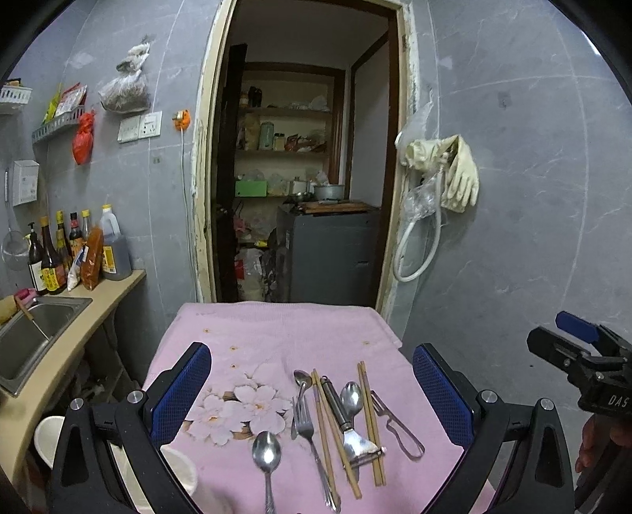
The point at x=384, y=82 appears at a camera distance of 1.04 meters.
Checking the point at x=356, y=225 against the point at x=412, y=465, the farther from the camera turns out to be the point at x=356, y=225.
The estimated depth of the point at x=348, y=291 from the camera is 1.35 meters.
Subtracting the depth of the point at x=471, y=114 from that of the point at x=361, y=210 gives 0.70 meters.
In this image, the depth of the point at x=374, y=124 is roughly 1.27 meters.
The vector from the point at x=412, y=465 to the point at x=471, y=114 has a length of 0.91 meters.
